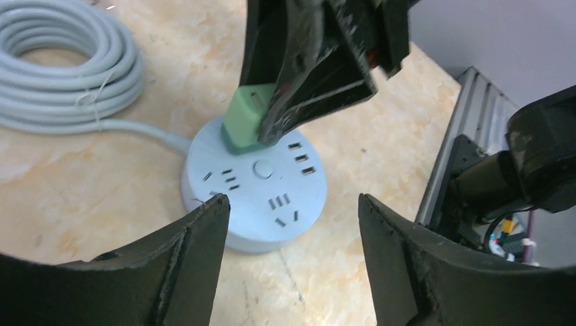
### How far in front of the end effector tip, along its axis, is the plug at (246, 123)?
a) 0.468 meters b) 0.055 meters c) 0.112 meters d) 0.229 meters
b

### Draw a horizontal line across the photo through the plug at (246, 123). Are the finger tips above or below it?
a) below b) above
a

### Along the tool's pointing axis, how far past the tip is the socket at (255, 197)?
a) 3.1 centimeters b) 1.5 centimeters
a

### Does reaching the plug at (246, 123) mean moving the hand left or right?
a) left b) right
a

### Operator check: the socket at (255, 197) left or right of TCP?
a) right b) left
b

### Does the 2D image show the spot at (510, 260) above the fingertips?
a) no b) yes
a

